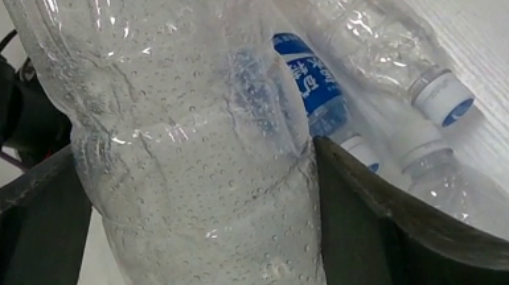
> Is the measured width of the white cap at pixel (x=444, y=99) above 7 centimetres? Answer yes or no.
No
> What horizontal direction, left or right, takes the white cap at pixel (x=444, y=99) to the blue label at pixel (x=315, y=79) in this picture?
Left
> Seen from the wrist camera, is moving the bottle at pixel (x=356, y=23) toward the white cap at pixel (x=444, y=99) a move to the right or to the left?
Right
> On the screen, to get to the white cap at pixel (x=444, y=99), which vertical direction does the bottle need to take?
Down
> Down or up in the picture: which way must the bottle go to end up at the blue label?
Down
